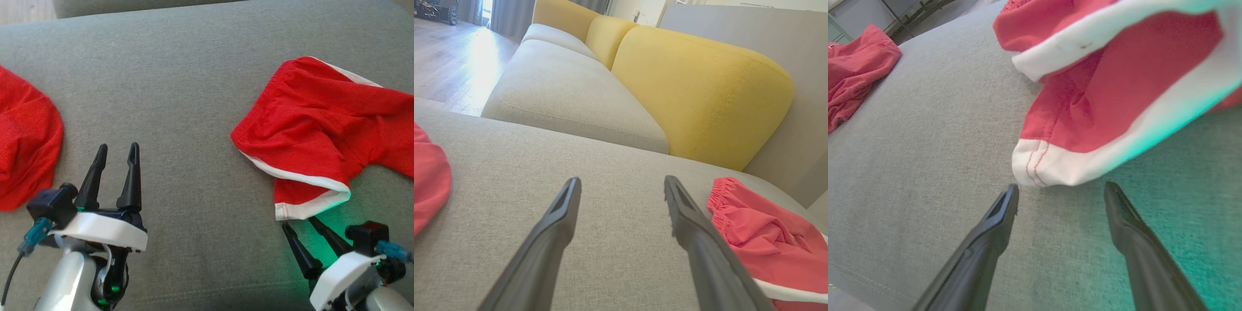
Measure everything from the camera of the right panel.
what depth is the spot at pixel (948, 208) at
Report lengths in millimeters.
159 millimeters.

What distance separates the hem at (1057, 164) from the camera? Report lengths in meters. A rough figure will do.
0.11 meters.

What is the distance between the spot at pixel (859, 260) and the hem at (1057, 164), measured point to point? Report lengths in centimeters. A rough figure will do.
20 centimeters.

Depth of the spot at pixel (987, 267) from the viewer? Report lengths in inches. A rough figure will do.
3 inches.

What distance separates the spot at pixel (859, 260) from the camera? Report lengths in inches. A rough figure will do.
7 inches.

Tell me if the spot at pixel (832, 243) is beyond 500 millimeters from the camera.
No.

